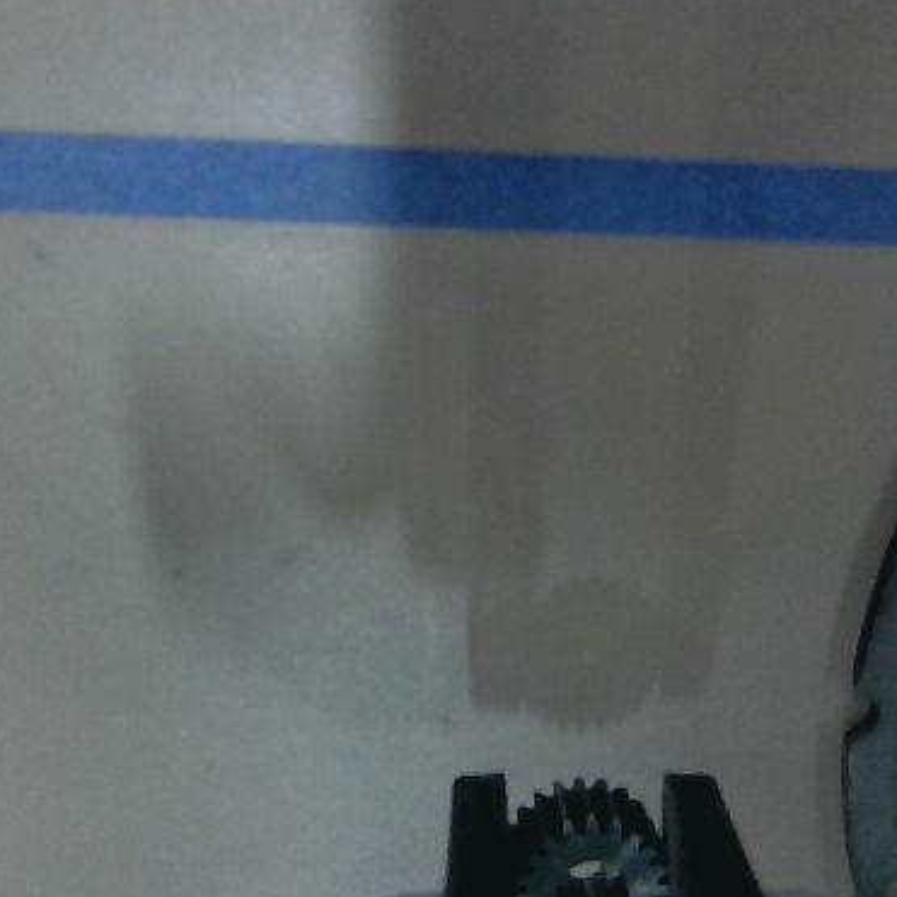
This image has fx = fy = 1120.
To touch the bearing gear, the robot must shift its gripper 0.0 inches right, 0.1 inches down and 0.3 inches back.
